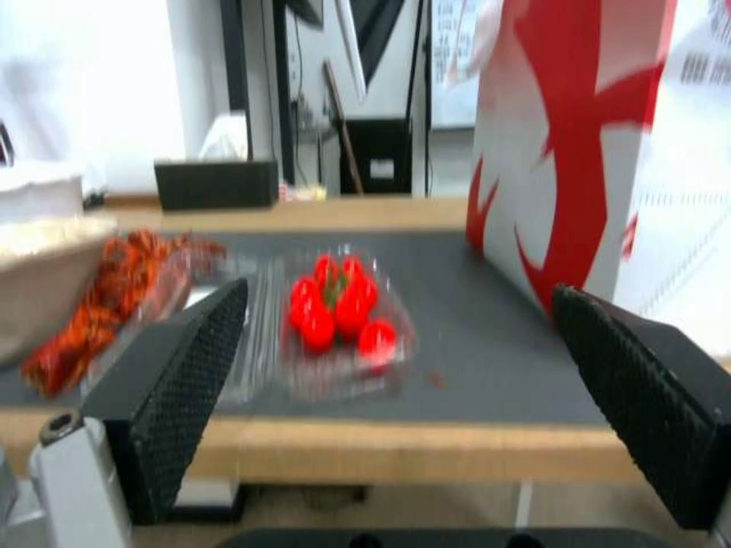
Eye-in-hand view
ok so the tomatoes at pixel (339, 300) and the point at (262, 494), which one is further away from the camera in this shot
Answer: point at (262, 494)
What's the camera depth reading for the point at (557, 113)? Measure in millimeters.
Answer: 297
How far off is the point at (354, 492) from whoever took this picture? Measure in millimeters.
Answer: 1190
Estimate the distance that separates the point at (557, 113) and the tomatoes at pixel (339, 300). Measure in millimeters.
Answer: 214
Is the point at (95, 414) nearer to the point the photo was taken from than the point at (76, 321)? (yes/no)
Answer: Yes
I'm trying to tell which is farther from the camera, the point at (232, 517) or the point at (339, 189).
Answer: point at (339, 189)
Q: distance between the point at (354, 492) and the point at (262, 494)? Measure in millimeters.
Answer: 294
